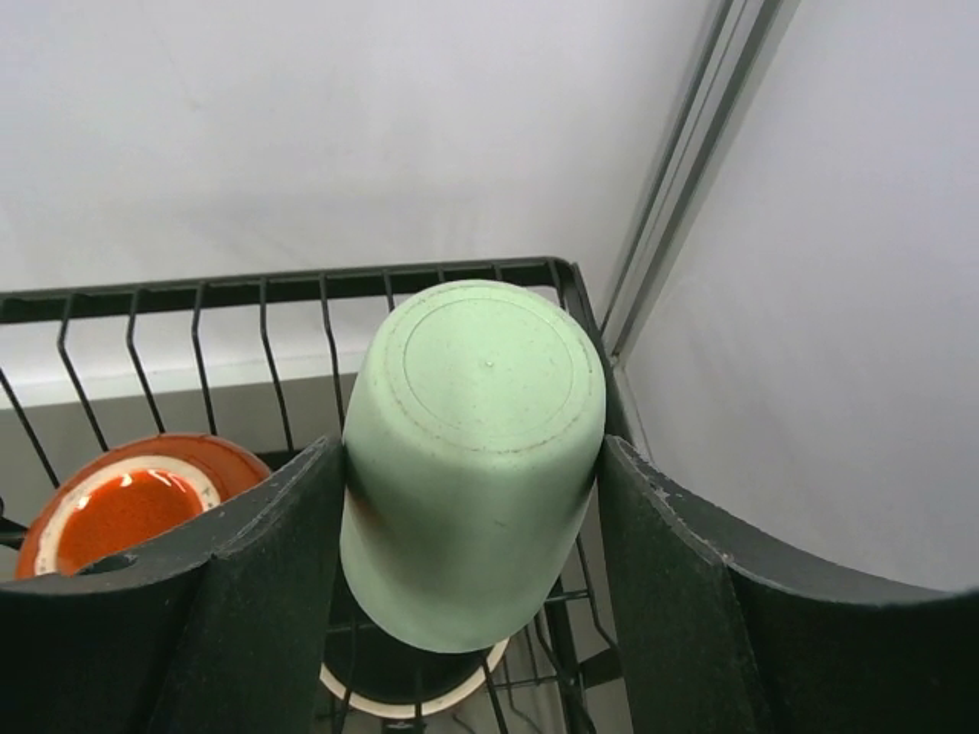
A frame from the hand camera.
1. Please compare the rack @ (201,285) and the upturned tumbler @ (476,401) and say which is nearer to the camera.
the upturned tumbler
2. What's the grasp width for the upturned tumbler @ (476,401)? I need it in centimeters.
roughly 5.7 cm
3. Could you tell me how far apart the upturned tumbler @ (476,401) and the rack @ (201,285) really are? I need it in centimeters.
roughly 14.5 cm
